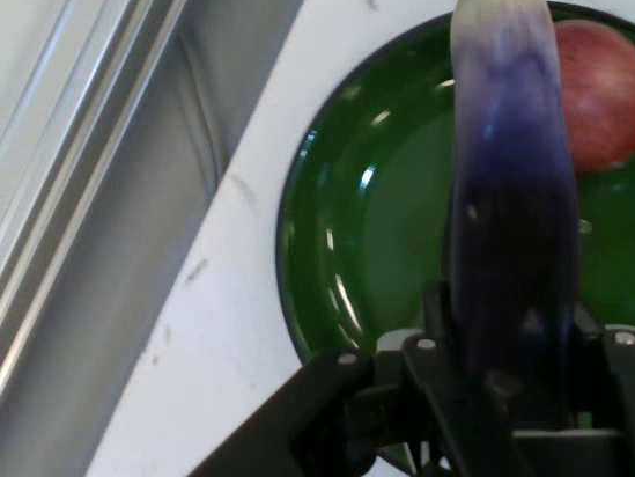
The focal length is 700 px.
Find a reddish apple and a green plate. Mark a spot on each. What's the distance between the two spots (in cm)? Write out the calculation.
Reddish apple: at (607, 95), depth ~ 29.1 cm
Green plate: at (360, 222), depth ~ 37.5 cm
Difference in the image plane ~ 11.8 cm
Depth difference = 37.5 - 29.1 = 8.4 cm
Straight-line distance = sqrt(difference in the image plane**2 + depth difference**2) = sqrt(11.8**2 + 8.4**2) = 14.5 cm
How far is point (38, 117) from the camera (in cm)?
42.5
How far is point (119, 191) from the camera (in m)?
0.46
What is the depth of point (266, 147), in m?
0.41
